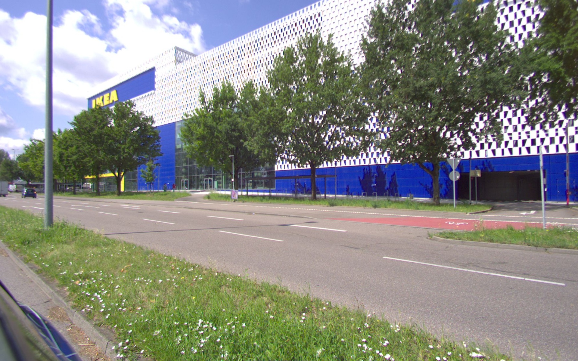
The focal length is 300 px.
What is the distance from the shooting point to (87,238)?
7.44m

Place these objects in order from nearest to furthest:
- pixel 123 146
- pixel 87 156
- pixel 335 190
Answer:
pixel 335 190 → pixel 123 146 → pixel 87 156

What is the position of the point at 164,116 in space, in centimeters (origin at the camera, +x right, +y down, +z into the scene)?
(-2807, -1422, 7018)

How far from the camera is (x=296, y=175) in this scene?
154 ft

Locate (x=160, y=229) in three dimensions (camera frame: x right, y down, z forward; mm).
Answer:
(-4462, 1756, 10810)

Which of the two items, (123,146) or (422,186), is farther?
(123,146)

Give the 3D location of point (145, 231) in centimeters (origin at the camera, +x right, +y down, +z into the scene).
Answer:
(-475, 174, 1023)

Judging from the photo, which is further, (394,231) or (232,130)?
(232,130)

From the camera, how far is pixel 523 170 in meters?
31.8

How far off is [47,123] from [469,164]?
36.5 metres

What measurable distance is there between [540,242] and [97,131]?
4959cm

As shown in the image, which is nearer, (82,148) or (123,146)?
(82,148)

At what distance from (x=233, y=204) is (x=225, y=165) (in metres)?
8.90

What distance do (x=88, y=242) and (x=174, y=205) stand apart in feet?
76.3

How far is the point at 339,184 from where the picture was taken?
42.5 meters

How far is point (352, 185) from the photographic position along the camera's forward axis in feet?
135

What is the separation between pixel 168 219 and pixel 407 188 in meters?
30.2

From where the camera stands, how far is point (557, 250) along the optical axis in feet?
24.3

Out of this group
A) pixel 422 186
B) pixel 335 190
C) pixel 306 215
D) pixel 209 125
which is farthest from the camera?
pixel 335 190

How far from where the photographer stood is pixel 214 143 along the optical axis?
1350 inches

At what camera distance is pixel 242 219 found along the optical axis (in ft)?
52.4

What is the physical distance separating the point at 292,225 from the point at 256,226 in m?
1.70

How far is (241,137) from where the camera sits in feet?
110
